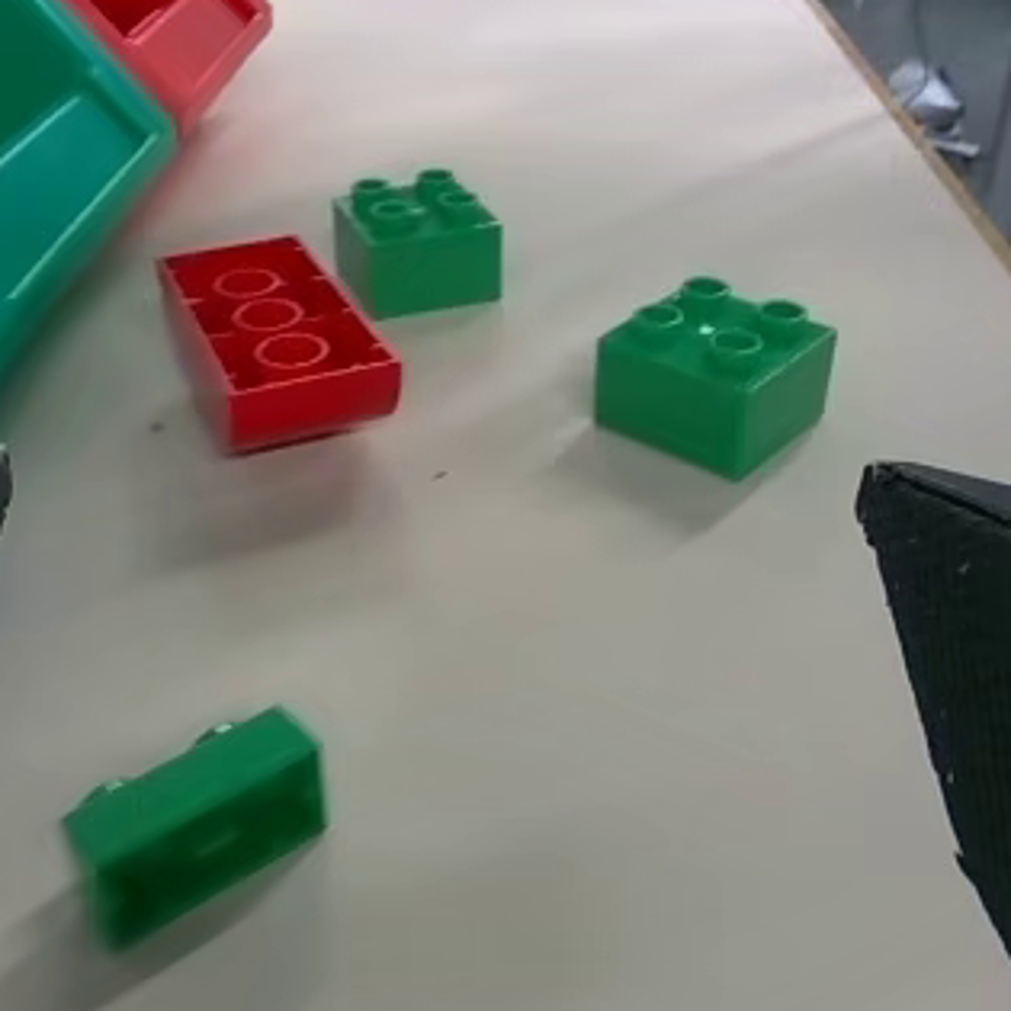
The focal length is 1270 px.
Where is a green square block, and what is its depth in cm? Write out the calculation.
Pixel: (710, 380)
Edge pixels: (614, 331), (820, 413)
Size in pixels = √((820 − 614)² + (413 − 331)²) = 222 px
Real size ≈ 4.2 cm
Distance = focal length × real size / size in pixels = 1270 × 4.2 / 222 = 24.0 cm
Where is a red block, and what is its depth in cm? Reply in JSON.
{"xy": [280, 357], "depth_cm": 24.0}
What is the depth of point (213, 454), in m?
0.24
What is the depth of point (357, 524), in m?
0.22
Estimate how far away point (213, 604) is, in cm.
20.5
